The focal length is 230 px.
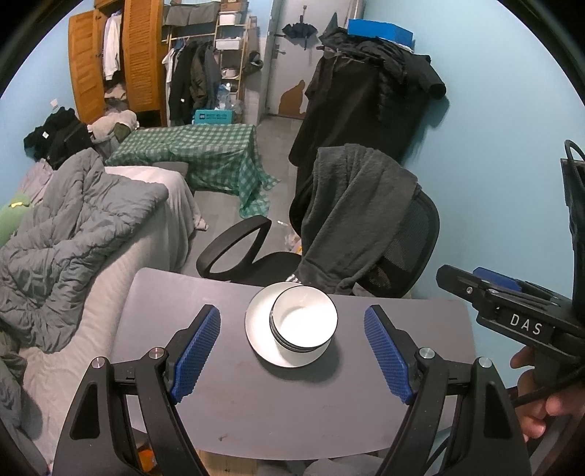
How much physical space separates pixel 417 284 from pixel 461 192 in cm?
41.6

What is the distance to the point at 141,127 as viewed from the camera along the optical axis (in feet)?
5.319

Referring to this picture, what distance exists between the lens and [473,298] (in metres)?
0.102

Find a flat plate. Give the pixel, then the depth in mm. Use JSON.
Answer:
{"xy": [258, 337], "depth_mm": 377}

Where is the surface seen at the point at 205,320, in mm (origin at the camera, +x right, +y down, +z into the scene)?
(-42, 36, 102)

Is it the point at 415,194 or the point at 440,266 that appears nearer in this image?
the point at 415,194

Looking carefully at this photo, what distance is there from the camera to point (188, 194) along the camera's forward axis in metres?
1.180

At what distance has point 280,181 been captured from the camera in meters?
1.738

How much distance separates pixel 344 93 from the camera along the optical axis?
0.734m

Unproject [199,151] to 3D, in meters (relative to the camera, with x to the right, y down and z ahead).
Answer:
(-0.594, -0.626, 1.276)

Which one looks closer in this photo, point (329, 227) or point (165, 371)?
point (165, 371)

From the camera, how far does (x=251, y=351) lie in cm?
39.8

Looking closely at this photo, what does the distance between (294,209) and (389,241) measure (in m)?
0.291

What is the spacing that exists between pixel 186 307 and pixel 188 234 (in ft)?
3.009

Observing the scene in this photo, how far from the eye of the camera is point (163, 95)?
1417 millimetres

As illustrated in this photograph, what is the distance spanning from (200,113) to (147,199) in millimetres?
1183

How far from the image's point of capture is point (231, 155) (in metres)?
1.327
